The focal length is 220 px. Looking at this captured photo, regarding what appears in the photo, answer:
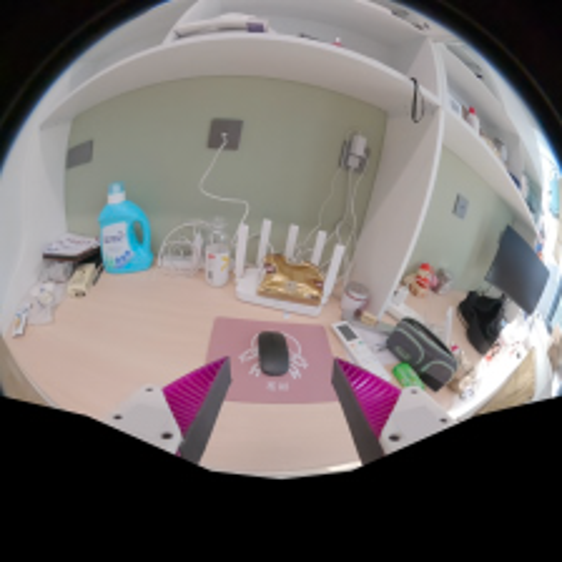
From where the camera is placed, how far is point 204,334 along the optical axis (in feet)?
1.440

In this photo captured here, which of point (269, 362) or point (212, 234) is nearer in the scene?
point (269, 362)

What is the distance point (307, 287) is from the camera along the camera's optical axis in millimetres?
524

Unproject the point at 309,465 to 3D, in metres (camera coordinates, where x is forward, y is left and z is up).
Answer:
(0.241, -0.044, -0.284)

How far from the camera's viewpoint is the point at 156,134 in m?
0.456

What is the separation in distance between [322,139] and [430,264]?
67.2cm

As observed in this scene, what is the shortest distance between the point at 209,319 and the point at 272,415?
0.850 ft

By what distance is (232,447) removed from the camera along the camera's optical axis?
0.252 m

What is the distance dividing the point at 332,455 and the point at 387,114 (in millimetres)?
865

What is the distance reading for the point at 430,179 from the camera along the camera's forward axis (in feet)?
1.153

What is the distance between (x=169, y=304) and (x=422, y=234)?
88.6cm

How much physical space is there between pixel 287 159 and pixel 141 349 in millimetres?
598

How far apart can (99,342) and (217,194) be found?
50.7cm

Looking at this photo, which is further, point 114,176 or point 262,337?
point 114,176

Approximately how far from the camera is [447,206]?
65.0 cm

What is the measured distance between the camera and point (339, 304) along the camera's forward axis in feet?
1.989

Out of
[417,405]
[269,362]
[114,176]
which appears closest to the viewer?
[417,405]

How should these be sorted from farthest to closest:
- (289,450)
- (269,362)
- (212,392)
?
1. (269,362)
2. (289,450)
3. (212,392)

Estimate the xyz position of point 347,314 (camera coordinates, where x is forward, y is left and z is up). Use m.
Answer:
(0.561, -0.175, -0.092)

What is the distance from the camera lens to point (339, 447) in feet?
0.887

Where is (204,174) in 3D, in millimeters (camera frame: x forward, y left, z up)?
(552, 221, 305)

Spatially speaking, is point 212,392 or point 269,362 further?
point 269,362

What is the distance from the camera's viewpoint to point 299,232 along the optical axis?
67.5 cm
